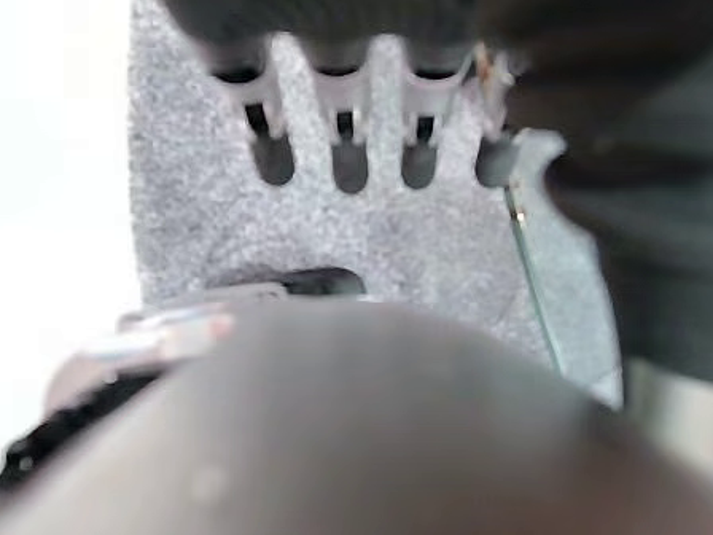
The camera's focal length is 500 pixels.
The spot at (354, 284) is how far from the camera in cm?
66

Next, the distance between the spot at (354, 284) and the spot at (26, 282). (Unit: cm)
43

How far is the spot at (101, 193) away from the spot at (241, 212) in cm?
18

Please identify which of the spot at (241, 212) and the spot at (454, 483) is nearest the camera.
spot at (454, 483)

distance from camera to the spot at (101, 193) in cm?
67

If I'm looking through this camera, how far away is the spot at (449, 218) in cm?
69

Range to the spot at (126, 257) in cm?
67

